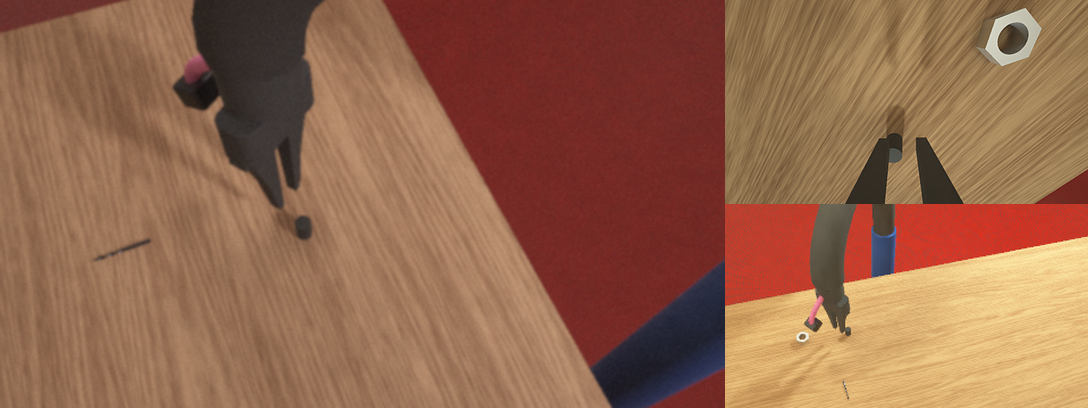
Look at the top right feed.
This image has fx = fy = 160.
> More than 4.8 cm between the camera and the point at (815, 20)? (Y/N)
Y
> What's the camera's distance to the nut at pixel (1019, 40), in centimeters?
Roughly 11.8 cm from the viewpoint.
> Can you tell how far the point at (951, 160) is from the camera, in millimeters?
I'd estimate 175 mm.
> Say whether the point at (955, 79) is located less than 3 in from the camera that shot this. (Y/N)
N
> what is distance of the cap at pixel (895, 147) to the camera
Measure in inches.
Approximately 5.5 in.
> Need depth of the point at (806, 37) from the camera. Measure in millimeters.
The camera is 125 mm from the point at (806, 37).
